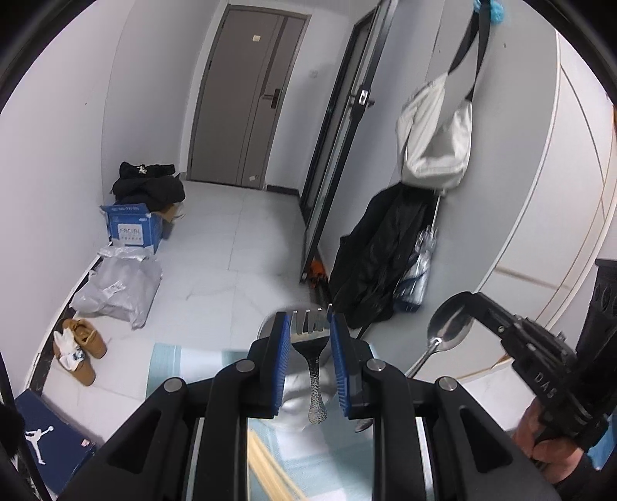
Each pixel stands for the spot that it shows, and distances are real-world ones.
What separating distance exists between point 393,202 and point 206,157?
229.4 centimetres

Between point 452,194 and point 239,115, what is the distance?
225.0 centimetres

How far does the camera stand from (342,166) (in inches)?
38.37

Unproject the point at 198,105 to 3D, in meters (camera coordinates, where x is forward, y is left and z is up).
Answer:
(1.824, 1.097, 1.592)

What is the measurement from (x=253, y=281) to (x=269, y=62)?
211.6 cm

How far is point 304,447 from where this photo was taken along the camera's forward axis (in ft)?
0.96

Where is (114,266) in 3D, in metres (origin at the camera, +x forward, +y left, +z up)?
(0.838, 0.899, -0.013)

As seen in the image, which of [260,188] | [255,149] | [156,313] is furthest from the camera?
[260,188]

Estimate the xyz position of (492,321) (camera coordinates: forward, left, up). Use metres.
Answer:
(0.136, -0.140, -0.044)

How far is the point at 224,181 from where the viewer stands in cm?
240.3

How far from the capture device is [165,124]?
1449 millimetres

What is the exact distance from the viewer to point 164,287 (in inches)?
40.21

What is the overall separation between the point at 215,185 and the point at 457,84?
238.0 centimetres

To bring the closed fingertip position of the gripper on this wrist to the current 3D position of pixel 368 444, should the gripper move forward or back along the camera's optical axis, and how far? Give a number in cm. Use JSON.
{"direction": "forward", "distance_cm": 18.3}

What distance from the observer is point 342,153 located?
0.94m

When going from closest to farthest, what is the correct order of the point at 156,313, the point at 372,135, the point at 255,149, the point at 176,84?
the point at 156,313, the point at 372,135, the point at 176,84, the point at 255,149

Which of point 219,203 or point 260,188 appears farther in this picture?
point 260,188

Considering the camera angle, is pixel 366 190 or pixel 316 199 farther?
pixel 316 199

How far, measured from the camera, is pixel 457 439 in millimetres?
41

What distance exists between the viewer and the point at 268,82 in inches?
72.05

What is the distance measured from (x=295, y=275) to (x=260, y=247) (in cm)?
32.9

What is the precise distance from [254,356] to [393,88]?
114.1 centimetres

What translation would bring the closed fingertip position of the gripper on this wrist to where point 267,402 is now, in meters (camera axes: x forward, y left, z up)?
(-0.066, 0.012, -0.008)

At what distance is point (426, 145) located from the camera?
45.7cm

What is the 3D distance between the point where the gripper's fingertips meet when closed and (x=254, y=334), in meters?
0.92

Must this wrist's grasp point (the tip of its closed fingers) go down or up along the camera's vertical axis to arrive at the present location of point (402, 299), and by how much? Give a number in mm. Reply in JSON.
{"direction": "down", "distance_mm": 60}

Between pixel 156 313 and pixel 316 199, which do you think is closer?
pixel 156 313
